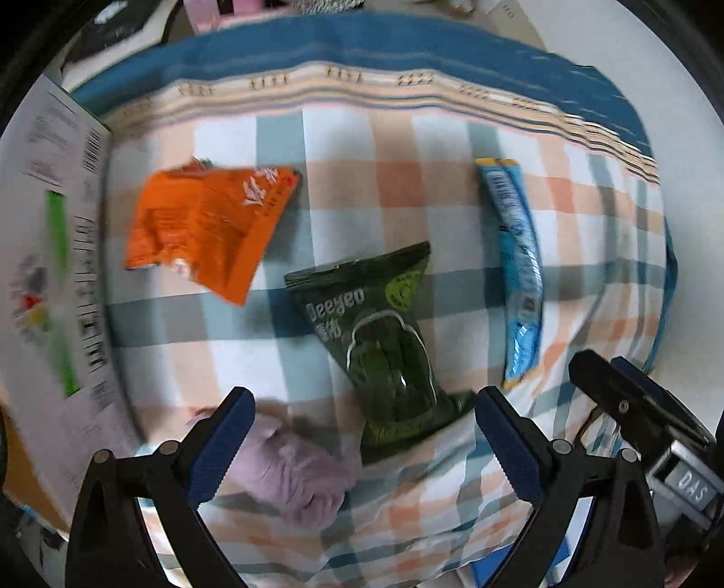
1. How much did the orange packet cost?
Can't tell from the photo.
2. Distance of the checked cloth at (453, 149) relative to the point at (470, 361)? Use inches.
I'd say 5.9 inches.
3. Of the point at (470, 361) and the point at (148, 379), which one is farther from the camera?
The point at (470, 361), it's more distant.
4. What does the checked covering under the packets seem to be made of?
It seems to be made of woven fabric.
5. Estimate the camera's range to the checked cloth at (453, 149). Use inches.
Its depth is about 6.3 inches.
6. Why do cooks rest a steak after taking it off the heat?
To help it keep its juices.
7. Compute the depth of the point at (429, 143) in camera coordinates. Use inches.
It's roughly 6.2 inches from the lens.
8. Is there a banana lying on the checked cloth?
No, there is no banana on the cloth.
